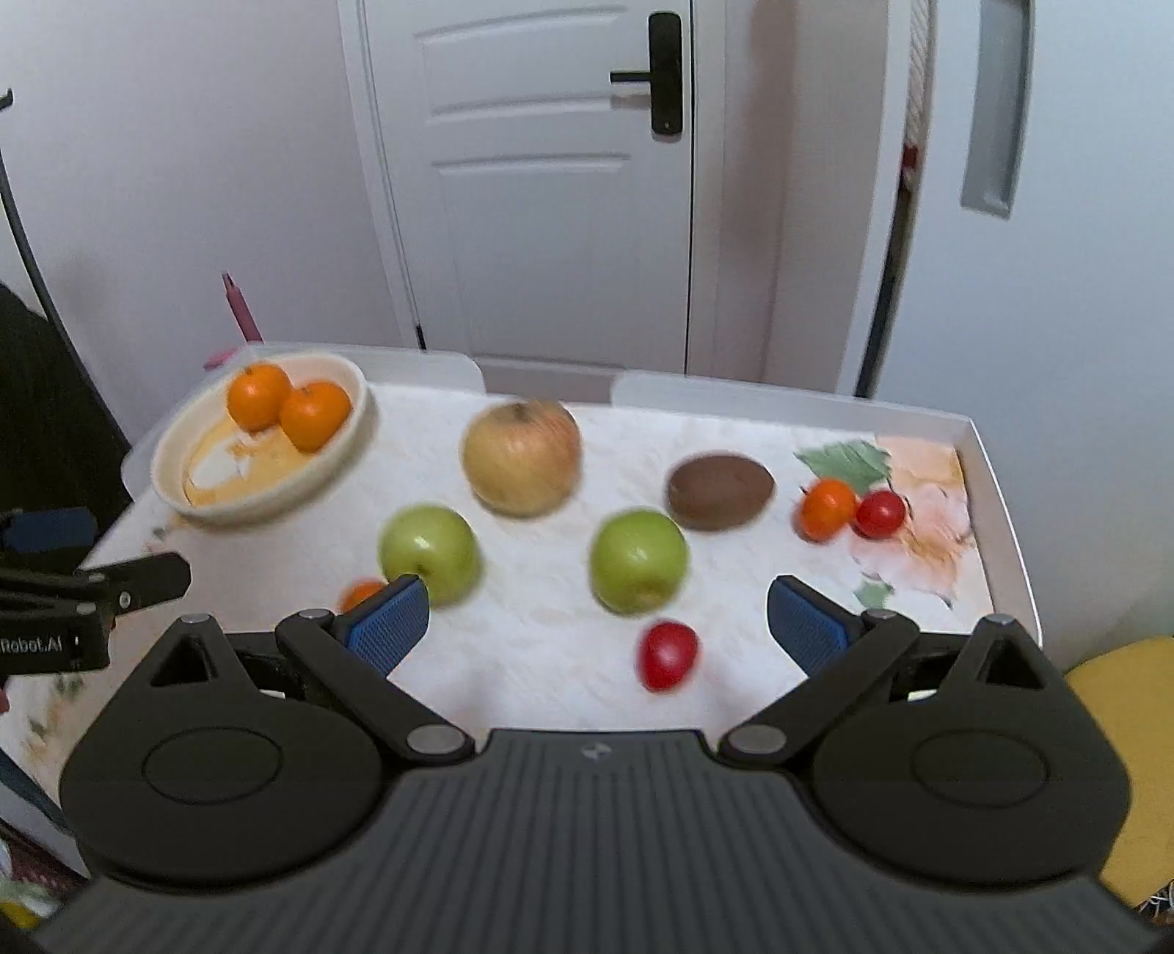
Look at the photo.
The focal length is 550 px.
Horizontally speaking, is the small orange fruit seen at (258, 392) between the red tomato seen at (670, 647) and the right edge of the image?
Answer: no
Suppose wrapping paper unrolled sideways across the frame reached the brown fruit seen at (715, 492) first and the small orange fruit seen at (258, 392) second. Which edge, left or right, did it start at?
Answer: right
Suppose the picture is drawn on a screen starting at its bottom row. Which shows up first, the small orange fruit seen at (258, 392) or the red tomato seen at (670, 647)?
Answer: the red tomato
